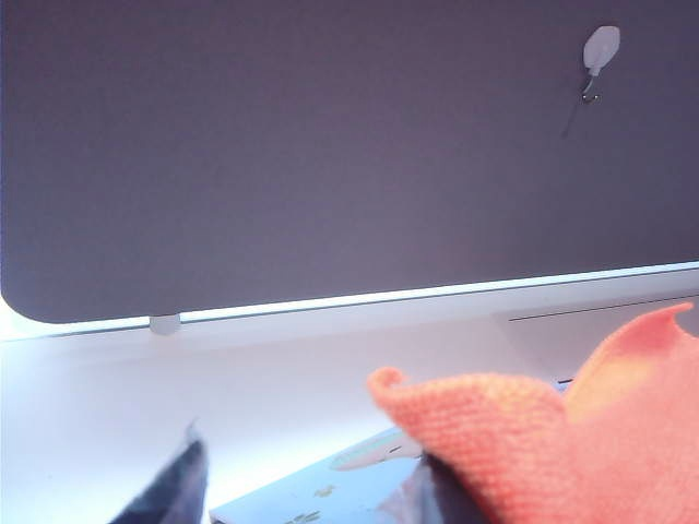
<question>Compared with the jaws, is the cloth at <546, 437> on the left or the right?</question>
<answer>Right.</answer>
<question>Where does the cloth at <546, 437> lie vertically with respect to the gripper's line of approach, according to the wrist camera?</question>
<answer>1.9 cm up.</answer>
